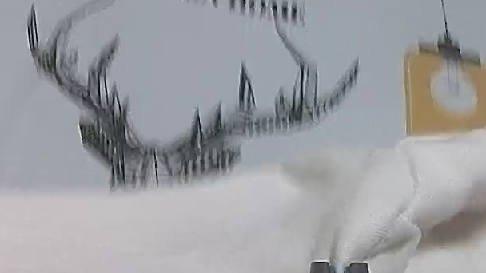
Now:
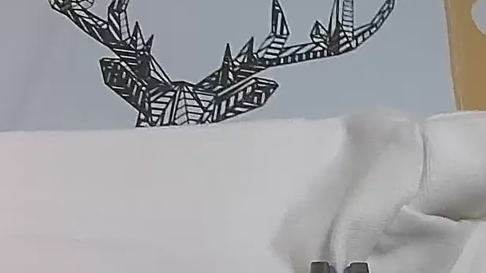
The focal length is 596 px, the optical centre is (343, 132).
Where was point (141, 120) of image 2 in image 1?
[115, 183]
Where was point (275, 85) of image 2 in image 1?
[239, 153]
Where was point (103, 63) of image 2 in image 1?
[82, 126]
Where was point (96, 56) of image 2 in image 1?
[75, 118]
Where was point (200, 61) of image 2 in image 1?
[171, 128]
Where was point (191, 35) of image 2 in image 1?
[163, 102]
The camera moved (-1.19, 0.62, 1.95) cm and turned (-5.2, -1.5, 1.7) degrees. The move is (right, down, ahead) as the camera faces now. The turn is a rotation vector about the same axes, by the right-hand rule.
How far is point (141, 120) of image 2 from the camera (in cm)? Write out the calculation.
In image 1: (115, 183)
Lens distortion: too large to triangulate
Estimated depth ≈ 23.8 cm
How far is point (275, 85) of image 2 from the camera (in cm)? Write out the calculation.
In image 1: (239, 153)
Lens distortion: small
Corrected for the turn = (239, 153) rotated by (5.2, 1.5, -1.7) degrees = (255, 102)
Parallax in x = 255 − 275 = -20 px
Pixels from centre = 255 − 343 = -88 px
Depth = (focal length × move right − pixels from centre × move ahead) ÷ parallax = (596 × (-1.19) − (-88) × 1.95) ÷ (-20) = (-709.24 − (-171.6)) ÷ (-20) = -537.64 ÷ (-20) = 26.9 cm
